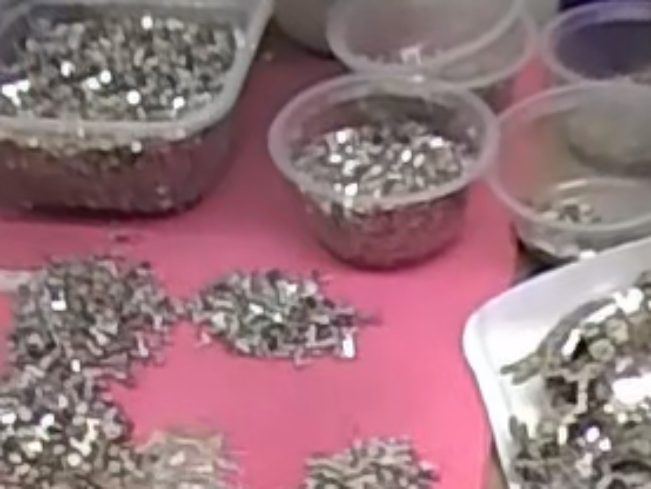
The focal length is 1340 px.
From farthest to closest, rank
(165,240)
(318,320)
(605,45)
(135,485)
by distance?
(605,45)
(165,240)
(318,320)
(135,485)

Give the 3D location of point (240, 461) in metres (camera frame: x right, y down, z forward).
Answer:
(-0.038, 0.097, 0.598)

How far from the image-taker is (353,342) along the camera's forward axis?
655 mm

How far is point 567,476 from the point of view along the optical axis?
0.585 m

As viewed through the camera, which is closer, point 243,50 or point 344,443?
point 344,443

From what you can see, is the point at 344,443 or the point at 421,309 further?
the point at 421,309

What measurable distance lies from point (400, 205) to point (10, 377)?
205 mm

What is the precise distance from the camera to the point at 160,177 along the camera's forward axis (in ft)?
2.368

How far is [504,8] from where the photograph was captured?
0.729 m

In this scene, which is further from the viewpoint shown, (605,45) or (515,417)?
(605,45)

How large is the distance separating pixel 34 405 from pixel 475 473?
0.670 ft

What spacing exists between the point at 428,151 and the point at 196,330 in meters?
0.161

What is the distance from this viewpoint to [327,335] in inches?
25.96

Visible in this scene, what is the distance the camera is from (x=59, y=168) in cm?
72.6

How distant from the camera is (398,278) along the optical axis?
0.694 metres

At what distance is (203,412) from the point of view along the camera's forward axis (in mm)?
628

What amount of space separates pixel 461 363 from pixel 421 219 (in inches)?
2.99

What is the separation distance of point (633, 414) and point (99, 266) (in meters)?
0.284

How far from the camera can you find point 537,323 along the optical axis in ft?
2.115

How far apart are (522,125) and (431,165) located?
6.9 centimetres

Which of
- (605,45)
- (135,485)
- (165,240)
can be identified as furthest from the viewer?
(605,45)

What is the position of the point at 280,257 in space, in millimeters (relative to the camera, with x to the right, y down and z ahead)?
(-24, 7, 712)

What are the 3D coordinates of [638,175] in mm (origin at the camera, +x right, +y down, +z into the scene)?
(178, -39, 768)
